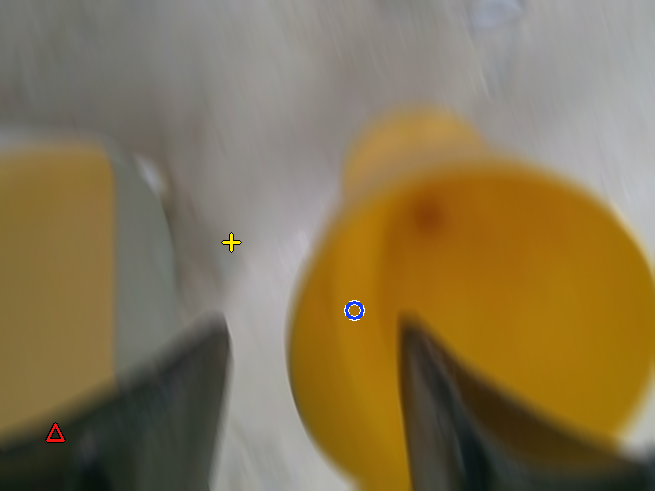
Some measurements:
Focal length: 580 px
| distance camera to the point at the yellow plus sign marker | 30 centimeters |
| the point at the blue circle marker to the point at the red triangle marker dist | 11 centimeters |
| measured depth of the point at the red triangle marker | 8 centimeters |
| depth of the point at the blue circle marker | 18 centimeters |
